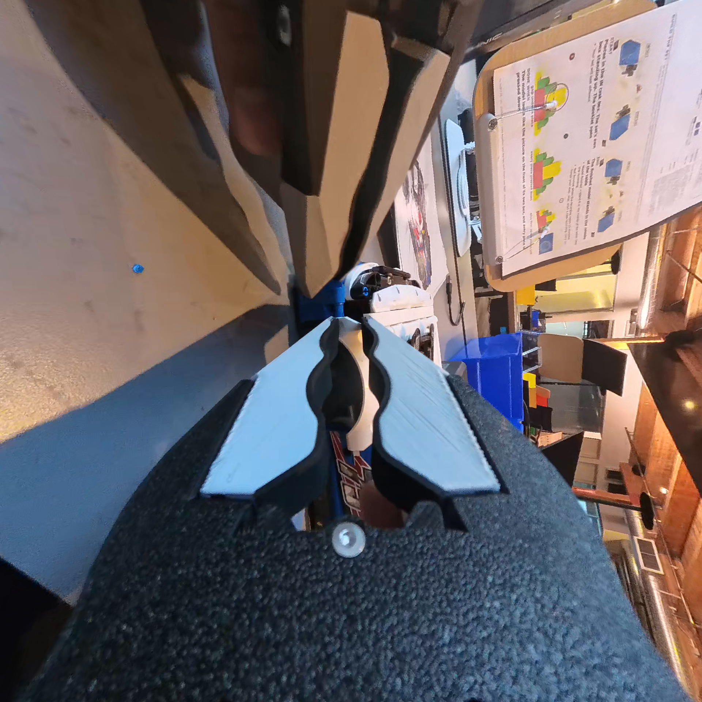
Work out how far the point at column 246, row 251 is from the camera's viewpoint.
5.6 in

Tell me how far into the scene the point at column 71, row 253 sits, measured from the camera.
3.5 in

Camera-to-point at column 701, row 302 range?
196.4 in

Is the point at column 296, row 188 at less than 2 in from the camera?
no

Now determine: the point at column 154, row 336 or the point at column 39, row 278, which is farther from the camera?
the point at column 154, row 336

